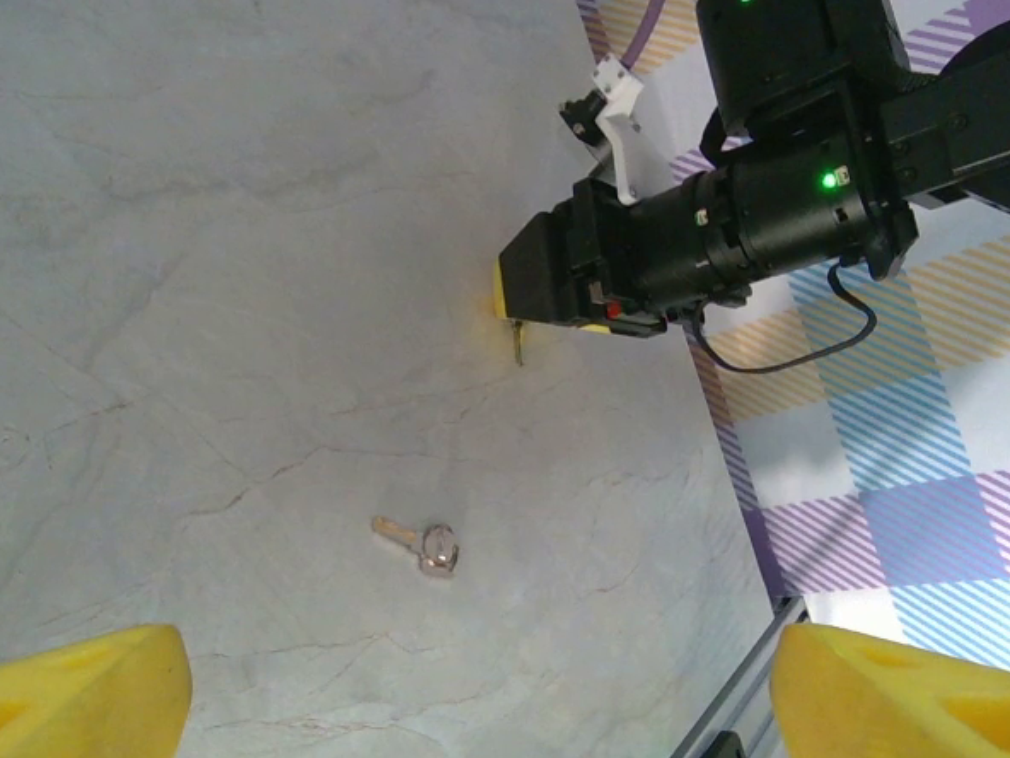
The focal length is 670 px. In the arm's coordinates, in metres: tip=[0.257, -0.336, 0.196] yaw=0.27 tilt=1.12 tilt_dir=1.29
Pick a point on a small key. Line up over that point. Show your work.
Small key: pixel (434, 547)
Going straight down, the gripper lands at: (61, 688)
Gap right in the picture ≈ 0.147 m
Gap up in the picture ≈ 0.065 m
Picture right, in the arm's axes = (cos(yaw), sin(yaw)) = (cos(0.27), sin(0.27)) = (0.964, 0.267)
Picture up, in the arm's axes = (-sin(yaw), cos(yaw)) = (-0.267, 0.964)
Move = gap right × picture right + gap up × picture up = 0.147 × (0.964, 0.267) + 0.065 × (-0.267, 0.964) = (0.124, 0.102) m
New position = tip + move = (0.257, -0.336) + (0.124, 0.102) = (0.381, -0.234) m
Distance to move = √(0.124² + 0.102²) = 0.161 m
Lined up already (within 0.02 m)? 0.161 ≥ 0.02, so no
